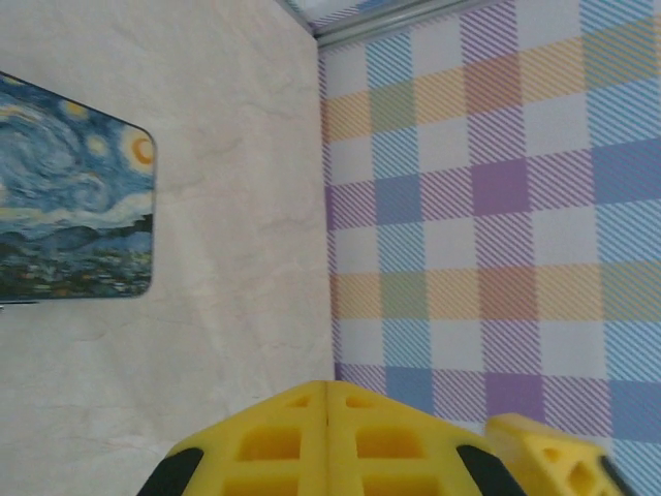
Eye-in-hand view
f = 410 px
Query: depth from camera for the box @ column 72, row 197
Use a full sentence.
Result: Measured from the camera, the box @ column 72, row 197 is 25.7 centimeters away.
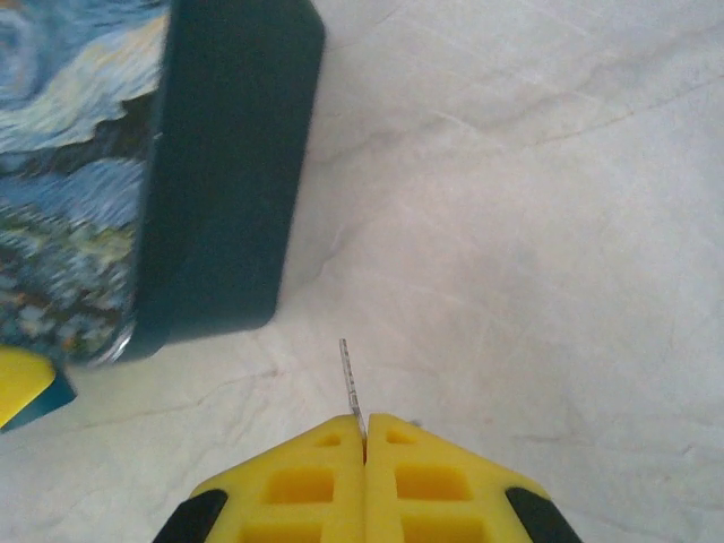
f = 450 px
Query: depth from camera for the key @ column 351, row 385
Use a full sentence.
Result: Measured from the camera, the key @ column 351, row 385 is 16.1 centimeters away.
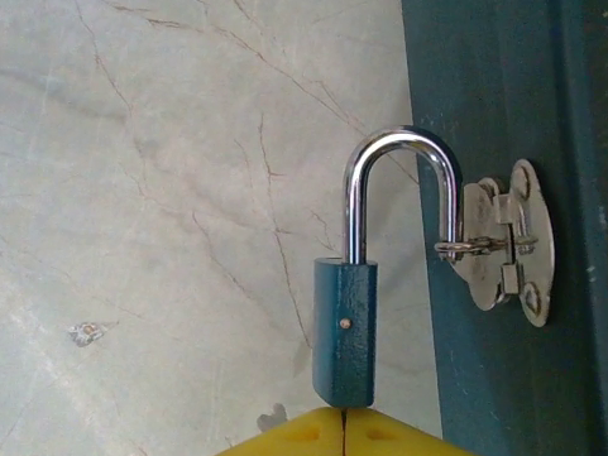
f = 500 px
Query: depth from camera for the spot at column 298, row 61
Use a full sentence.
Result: Measured from the camera, the spot at column 298, row 61 is 13.1 centimeters away.
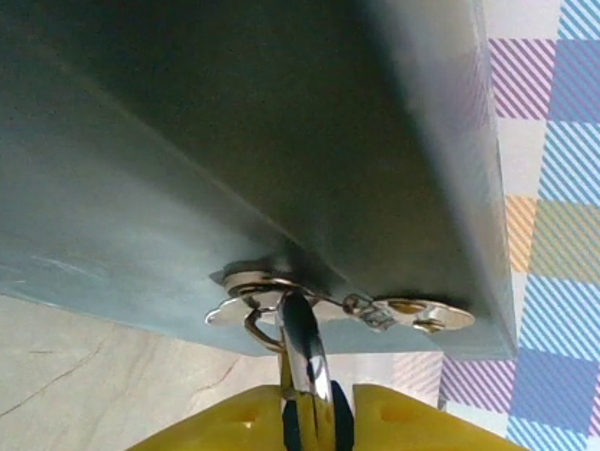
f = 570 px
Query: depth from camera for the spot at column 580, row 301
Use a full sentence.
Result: Measured from the camera, the spot at column 580, row 301 is 62.7 centimeters away.
